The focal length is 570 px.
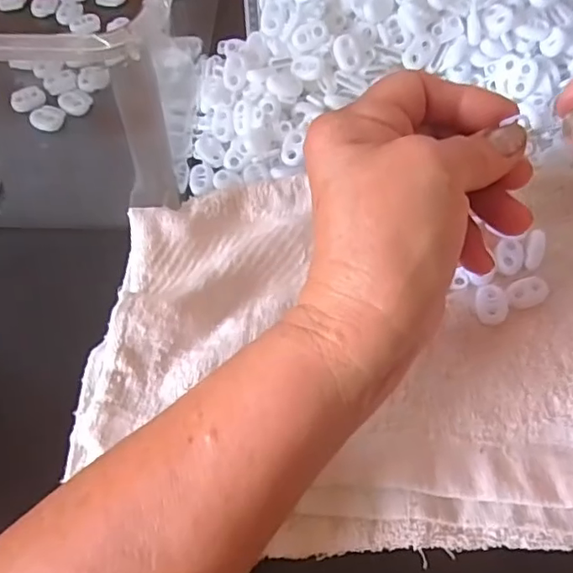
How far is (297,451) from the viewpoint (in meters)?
0.199

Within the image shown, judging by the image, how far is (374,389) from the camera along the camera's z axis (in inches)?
8.16

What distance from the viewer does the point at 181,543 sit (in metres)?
0.190

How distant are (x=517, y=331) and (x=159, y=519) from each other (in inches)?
7.47

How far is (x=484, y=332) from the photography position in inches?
11.13

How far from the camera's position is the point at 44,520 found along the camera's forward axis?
19.9cm

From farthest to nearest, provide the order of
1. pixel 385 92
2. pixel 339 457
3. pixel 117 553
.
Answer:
pixel 339 457, pixel 385 92, pixel 117 553

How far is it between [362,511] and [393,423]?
4.1cm

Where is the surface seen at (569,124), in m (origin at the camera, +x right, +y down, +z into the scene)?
(0.107, -0.061, 0.216)

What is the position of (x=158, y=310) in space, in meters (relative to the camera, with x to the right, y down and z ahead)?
(-0.061, 0.011, 0.272)

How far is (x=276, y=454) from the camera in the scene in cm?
19.5

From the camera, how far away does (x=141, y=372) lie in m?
0.278

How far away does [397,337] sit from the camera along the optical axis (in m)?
0.197

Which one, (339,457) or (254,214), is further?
(254,214)

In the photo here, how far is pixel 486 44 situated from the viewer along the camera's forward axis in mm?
343

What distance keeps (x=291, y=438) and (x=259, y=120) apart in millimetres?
210

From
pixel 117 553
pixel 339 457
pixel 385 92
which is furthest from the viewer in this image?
pixel 339 457

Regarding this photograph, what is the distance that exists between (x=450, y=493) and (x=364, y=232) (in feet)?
0.412

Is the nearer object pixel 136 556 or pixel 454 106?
pixel 136 556

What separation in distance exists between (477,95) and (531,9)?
0.151 m

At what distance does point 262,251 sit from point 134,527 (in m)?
0.153

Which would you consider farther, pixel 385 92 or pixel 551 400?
pixel 551 400

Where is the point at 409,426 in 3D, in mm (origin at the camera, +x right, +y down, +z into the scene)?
(56, 64, 260)
